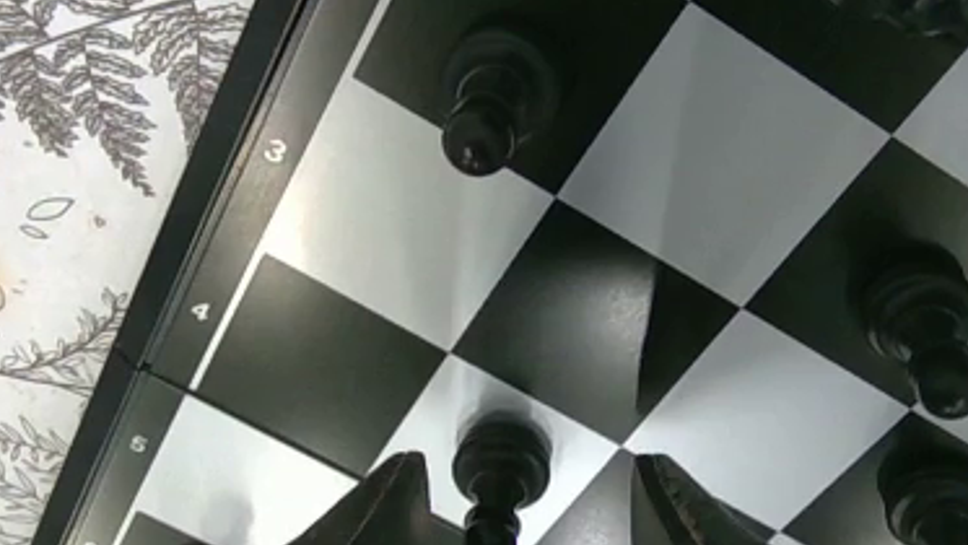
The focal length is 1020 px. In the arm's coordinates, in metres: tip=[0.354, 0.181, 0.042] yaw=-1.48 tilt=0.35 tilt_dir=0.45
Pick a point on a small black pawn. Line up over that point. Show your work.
Small black pawn: pixel (504, 458)
Spot straight below the gripper: (535, 428)
Error right in the image ~ -0.004 m
Error up in the image ~ -0.004 m
Image right, in the arm's axes = (cos(yaw), sin(yaw)) = (cos(-1.48), sin(-1.48)) = (0.091, -0.996)
Image up, in the arm's axes = (-sin(yaw), cos(yaw)) = (0.996, 0.091)
Move = error right * image right + error up * image up = -0.004 * (0.091, -0.996) + (-0.004) * (0.996, 0.091) = (-0.004, 0.004) m
Goal = tip + move = (0.354, 0.181) + (-0.004, 0.004) = (0.350, 0.185) m
Distance to move = sqrt((-0.004)**2 + 0.004**2) = 0.006 m
Lined up to begin with (within 0.02 m)? 0.006 < 0.02, so yes
